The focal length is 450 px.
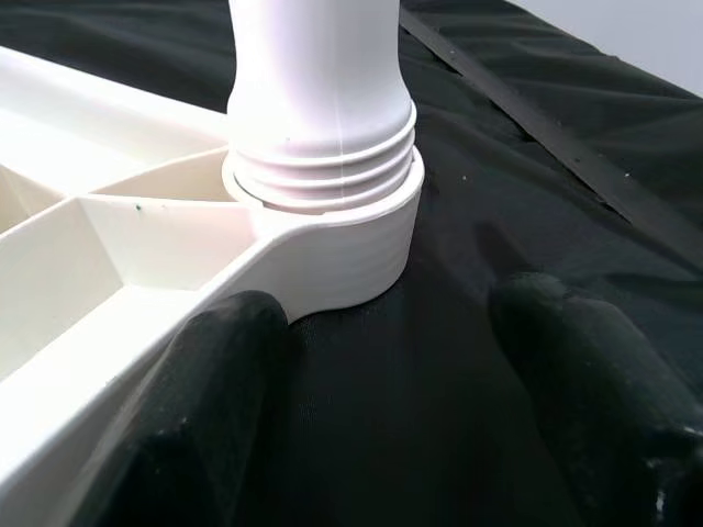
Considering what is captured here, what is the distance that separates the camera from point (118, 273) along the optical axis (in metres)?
0.143

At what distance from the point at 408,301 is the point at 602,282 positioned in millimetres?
66

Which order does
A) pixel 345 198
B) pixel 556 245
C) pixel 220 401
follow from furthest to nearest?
pixel 556 245 → pixel 345 198 → pixel 220 401

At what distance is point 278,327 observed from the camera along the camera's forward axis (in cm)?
9.1

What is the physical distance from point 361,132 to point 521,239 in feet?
0.288

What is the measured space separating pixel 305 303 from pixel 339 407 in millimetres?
29

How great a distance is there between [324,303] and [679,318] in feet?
0.347

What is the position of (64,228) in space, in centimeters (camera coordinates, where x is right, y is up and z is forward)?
(-8.4, 0.9, 13.0)

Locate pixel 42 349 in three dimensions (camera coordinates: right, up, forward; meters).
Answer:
(-0.091, -0.027, 0.130)

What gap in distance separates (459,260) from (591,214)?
62 mm

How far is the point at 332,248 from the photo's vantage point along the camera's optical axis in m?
0.111

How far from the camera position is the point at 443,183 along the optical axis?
187mm

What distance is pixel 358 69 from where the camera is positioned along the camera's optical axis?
95 millimetres

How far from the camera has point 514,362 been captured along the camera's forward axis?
0.089 meters

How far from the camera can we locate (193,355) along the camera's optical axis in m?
0.068

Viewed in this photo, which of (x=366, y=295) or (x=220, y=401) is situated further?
(x=366, y=295)

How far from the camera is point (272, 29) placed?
3.54 inches

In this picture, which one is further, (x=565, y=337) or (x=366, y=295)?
(x=366, y=295)

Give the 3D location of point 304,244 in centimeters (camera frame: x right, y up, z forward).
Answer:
(-1.1, 0.3, 10.7)

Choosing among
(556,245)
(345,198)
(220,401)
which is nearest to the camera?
(220,401)

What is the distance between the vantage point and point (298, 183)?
10.3 cm

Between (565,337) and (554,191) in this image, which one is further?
(554,191)

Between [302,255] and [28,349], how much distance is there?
0.087 meters
